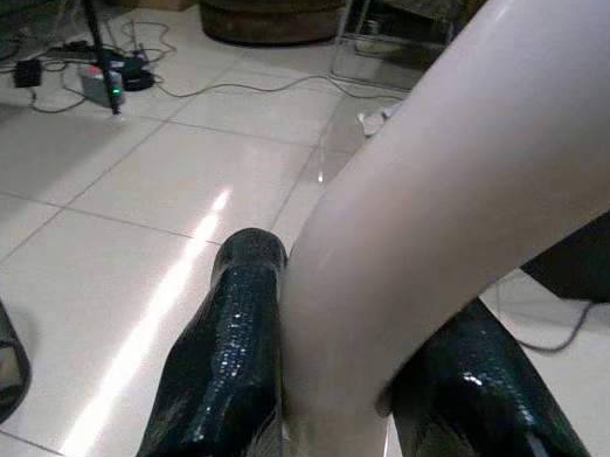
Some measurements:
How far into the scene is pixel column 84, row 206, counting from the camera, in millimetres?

~1170mm

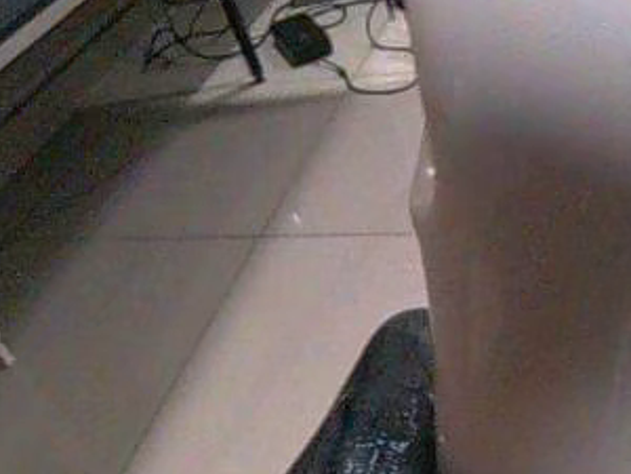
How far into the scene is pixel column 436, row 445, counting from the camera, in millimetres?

~63mm

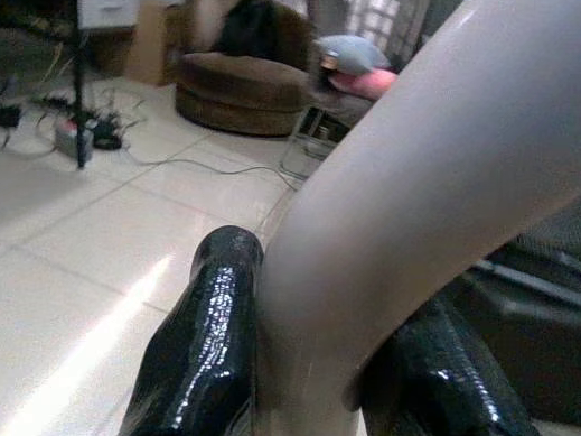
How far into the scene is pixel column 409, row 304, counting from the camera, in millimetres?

~62mm

